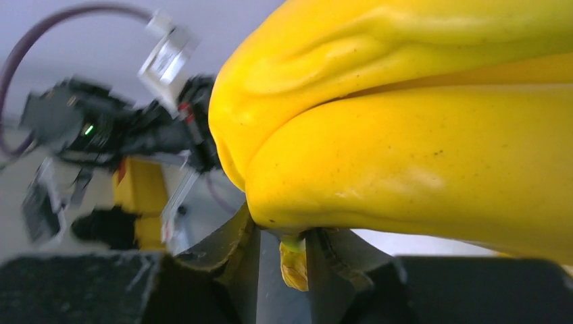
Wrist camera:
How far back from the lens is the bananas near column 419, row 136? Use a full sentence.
From where the picture was taken, the bananas near column 419, row 136 is about 2.9 inches away.

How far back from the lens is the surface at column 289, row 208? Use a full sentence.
From where the picture was taken, the surface at column 289, row 208 is about 3.7 inches away.

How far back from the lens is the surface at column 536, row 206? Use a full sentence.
From where the picture was taken, the surface at column 536, row 206 is about 2.6 inches away.

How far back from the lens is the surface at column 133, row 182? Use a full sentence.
From where the picture was taken, the surface at column 133, row 182 is about 108.7 inches away.

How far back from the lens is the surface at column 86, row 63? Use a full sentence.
From where the picture was taken, the surface at column 86, row 63 is about 27.5 inches away.

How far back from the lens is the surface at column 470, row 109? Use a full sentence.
From where the picture was taken, the surface at column 470, row 109 is about 2.8 inches away.

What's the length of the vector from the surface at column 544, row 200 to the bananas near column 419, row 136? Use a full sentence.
The real-world distance between the surface at column 544, row 200 and the bananas near column 419, row 136 is approximately 1.2 inches.

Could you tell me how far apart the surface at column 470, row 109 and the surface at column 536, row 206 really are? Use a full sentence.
The distance from the surface at column 470, row 109 to the surface at column 536, row 206 is 1.1 inches.

